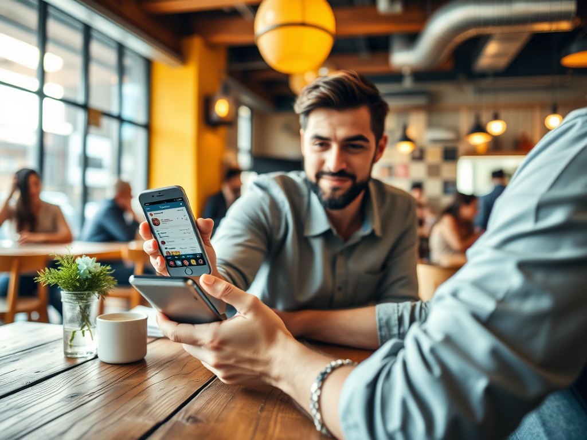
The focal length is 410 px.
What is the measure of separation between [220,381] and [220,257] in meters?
0.48

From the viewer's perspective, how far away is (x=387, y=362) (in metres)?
0.60

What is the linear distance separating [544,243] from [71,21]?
5.35m

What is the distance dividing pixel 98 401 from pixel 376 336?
672 millimetres

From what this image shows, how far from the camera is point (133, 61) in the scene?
5762 millimetres

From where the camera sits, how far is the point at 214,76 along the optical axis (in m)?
6.23

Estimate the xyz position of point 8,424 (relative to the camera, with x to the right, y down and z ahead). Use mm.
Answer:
(-432, 311, 630)

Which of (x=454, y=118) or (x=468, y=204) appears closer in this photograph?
(x=468, y=204)

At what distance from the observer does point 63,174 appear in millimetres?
4535

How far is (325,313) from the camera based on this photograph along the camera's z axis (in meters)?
1.17

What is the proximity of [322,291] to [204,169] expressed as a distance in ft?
16.0

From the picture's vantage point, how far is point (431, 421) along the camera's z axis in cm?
52

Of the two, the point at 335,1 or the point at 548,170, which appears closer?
the point at 548,170

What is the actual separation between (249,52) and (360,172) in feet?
21.0

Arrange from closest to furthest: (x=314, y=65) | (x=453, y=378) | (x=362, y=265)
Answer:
(x=453, y=378), (x=362, y=265), (x=314, y=65)

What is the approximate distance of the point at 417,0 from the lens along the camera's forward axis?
16.8 feet

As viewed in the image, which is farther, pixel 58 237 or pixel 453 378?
pixel 58 237

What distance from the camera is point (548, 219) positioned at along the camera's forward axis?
0.54m

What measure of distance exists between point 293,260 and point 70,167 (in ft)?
13.5

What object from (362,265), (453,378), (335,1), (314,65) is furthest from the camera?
(335,1)

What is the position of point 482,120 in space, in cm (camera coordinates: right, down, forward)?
(377, -200, 829)

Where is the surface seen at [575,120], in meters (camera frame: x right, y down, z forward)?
(0.40, -0.14, 0.59)

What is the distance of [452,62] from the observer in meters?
6.81
